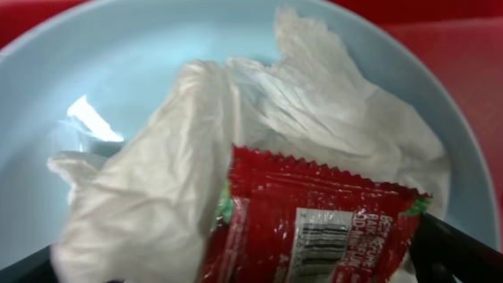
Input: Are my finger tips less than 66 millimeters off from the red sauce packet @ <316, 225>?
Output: yes
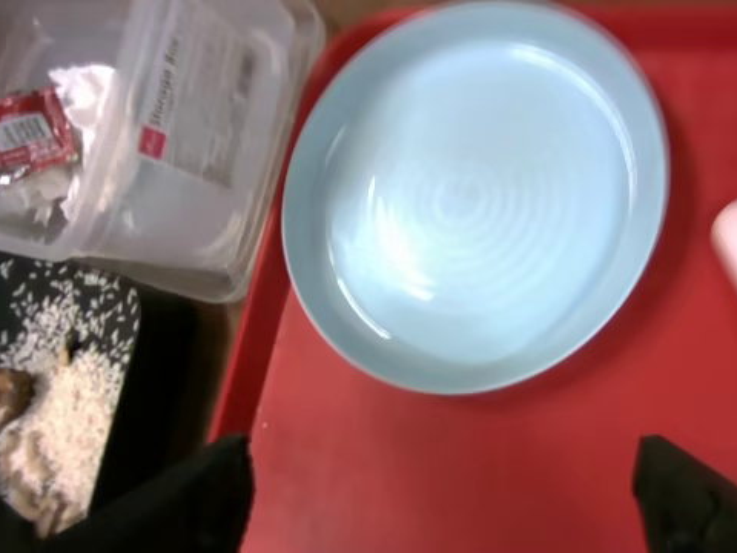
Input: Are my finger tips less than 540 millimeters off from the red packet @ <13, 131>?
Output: yes
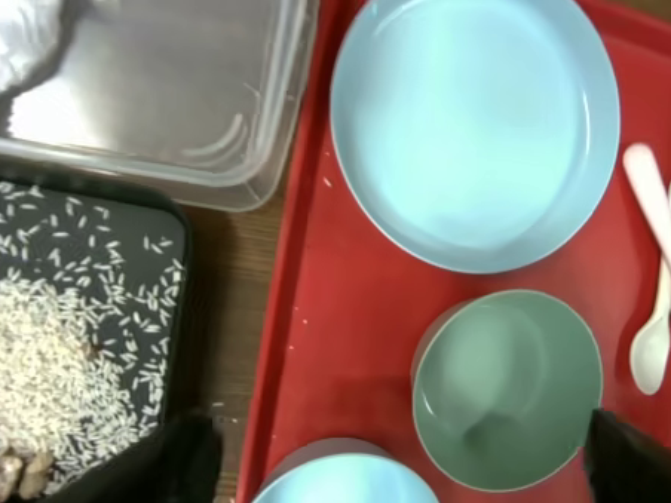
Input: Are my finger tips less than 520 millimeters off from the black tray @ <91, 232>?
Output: yes
